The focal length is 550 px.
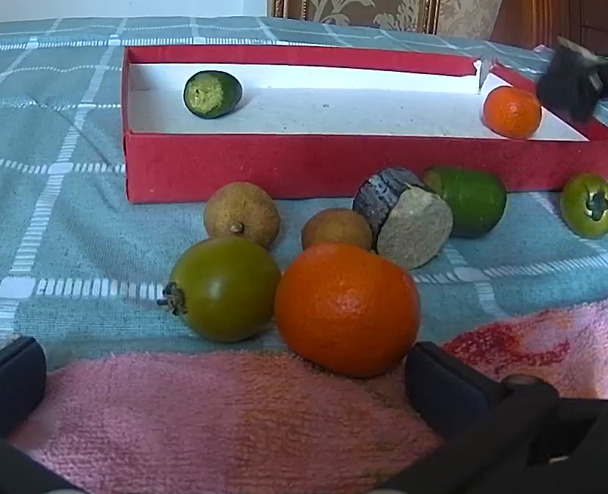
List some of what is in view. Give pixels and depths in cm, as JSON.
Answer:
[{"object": "small green tomato", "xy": [590, 204], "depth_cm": 25.5}, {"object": "small orange", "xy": [510, 110], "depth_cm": 36.5}, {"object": "red tray", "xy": [315, 172], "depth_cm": 25.2}, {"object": "pink towel", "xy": [242, 426], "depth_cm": 12.3}, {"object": "dark cut stub", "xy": [403, 216], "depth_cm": 20.7}, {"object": "cut green fruit", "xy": [212, 94], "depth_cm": 32.5}]

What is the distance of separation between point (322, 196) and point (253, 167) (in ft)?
0.127

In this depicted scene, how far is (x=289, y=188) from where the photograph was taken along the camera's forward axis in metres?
0.254

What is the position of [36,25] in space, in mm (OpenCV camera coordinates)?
(-331, -280, 588)

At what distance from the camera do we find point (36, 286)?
0.180m

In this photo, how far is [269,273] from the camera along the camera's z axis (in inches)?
6.52

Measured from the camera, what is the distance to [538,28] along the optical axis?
112.2 cm

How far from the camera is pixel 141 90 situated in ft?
1.222

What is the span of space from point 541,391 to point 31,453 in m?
0.110

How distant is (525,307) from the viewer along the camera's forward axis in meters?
0.207

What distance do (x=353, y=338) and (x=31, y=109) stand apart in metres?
0.295

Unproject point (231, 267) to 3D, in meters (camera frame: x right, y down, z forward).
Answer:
(-0.021, 0.006, 0.160)

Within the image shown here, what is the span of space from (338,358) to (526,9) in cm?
123.9

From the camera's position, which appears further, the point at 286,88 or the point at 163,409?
the point at 286,88

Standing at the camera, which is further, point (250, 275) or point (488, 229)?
point (488, 229)

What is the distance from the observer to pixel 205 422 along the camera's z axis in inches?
4.81

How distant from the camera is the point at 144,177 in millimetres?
231

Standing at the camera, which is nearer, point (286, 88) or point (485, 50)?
point (286, 88)
